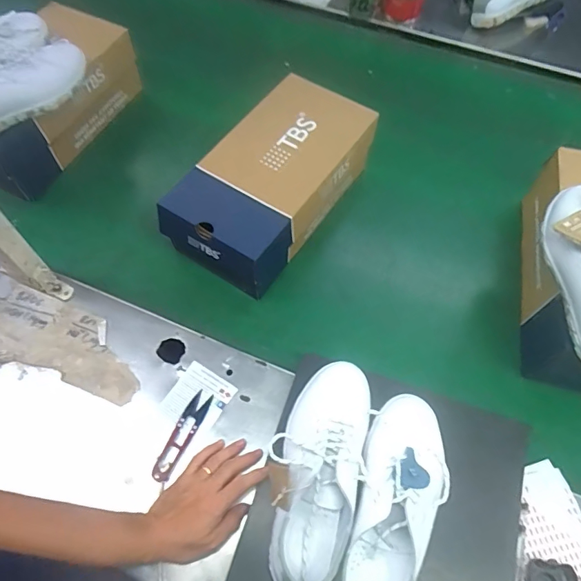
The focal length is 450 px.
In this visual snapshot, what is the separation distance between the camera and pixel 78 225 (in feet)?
2.45

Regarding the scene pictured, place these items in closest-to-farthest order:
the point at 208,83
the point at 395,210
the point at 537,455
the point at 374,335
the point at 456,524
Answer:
the point at 456,524
the point at 537,455
the point at 374,335
the point at 395,210
the point at 208,83

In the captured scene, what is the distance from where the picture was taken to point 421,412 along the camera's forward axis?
53.6 centimetres

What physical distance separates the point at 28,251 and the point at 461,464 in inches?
24.73

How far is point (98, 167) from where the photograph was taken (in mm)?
823

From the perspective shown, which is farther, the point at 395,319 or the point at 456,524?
the point at 395,319

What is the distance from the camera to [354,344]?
67.2 centimetres

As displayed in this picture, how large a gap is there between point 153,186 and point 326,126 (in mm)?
337

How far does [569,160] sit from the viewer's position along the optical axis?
67.2 centimetres

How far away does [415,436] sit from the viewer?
1.706 ft

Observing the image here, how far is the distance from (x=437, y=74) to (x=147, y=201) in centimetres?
65.1

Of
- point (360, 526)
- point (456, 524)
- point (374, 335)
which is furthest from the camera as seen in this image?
point (374, 335)

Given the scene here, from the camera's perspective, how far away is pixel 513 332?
2.232ft

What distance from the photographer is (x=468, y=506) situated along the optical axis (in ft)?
1.73

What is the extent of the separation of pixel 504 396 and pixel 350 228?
0.35 m

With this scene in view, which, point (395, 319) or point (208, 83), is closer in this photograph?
point (395, 319)

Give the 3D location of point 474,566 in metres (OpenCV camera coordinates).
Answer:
(0.203, 0.304, 0.498)

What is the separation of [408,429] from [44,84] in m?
0.72

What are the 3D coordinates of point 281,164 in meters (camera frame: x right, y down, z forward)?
(-0.014, -0.186, 0.666)

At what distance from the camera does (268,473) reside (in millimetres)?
535

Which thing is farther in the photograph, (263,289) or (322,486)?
(263,289)

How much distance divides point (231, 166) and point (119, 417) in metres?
0.38

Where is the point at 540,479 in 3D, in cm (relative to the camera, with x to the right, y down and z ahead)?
(31.4, 23.7, 56.8)
